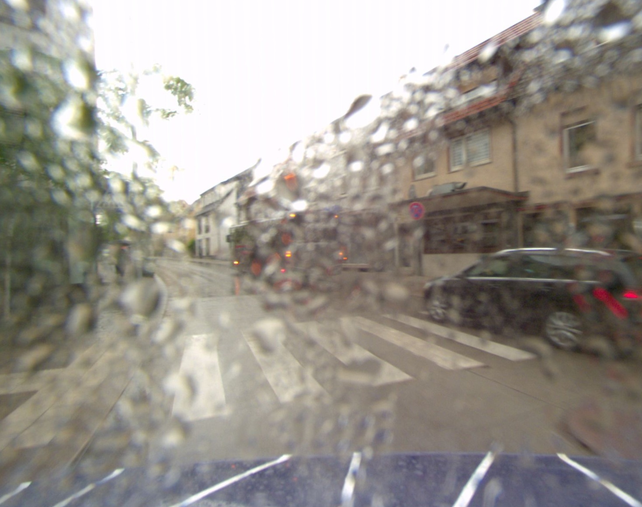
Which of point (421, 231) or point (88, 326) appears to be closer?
point (88, 326)

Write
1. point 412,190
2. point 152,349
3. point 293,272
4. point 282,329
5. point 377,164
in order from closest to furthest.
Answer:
1. point 152,349
2. point 282,329
3. point 293,272
4. point 412,190
5. point 377,164

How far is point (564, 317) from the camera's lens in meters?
5.40

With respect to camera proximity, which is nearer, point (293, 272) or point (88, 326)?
point (88, 326)

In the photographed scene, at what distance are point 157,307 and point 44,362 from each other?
5833 millimetres

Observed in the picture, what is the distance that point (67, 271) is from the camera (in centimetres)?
1230

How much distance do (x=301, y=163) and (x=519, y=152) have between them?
1717cm

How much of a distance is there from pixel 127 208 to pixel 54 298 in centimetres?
424

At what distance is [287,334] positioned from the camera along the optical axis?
7.82 meters

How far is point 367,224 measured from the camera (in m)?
20.2

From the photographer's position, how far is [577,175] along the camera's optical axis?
11273mm

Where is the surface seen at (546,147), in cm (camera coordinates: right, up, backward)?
(734, 341, -1220)

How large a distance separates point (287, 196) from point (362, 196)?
31.9 feet

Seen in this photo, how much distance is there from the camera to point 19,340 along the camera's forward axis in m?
8.09

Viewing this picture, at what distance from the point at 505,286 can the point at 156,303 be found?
1071 centimetres

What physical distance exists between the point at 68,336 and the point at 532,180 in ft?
44.0

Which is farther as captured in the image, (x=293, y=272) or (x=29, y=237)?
(x=293, y=272)

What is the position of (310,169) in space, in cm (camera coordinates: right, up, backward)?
(-63, 565, -2699)

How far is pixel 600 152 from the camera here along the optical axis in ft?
35.2

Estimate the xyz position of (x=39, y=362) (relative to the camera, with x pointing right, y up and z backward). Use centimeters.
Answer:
(-425, -167, -653)

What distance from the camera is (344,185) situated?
23637mm

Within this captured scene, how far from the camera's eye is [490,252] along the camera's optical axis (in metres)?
13.8

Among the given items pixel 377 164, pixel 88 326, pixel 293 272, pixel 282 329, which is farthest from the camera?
pixel 377 164
